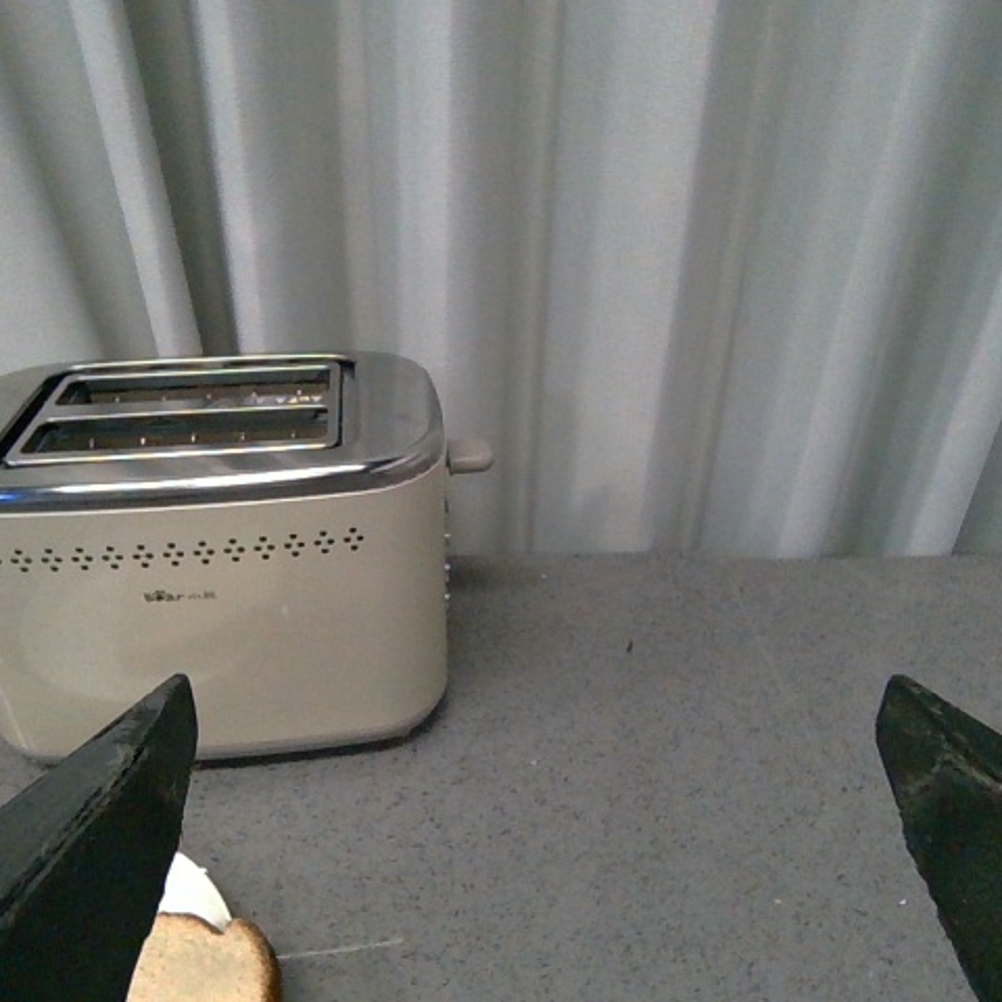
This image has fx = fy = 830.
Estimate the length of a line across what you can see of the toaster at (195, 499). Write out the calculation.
True span ≈ 21.5 cm
Edge pixels: (190, 360), (206, 757)
Span in pixels = √((206 - 190)² + (757 - 360)²) = 397 px
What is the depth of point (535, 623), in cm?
55.8
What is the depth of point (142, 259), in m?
0.524
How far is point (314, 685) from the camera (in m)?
0.418
